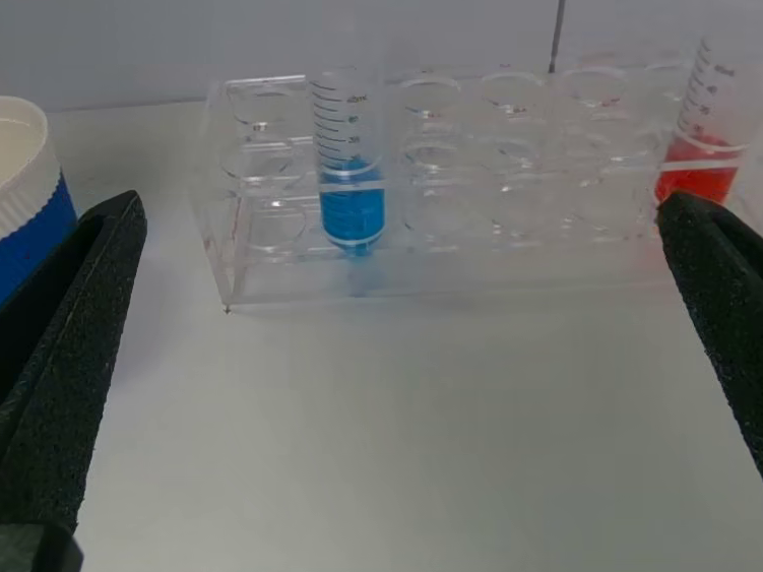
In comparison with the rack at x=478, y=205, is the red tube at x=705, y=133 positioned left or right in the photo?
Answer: right
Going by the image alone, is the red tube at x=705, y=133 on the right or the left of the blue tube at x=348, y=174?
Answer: right
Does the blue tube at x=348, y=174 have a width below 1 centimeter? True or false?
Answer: False.
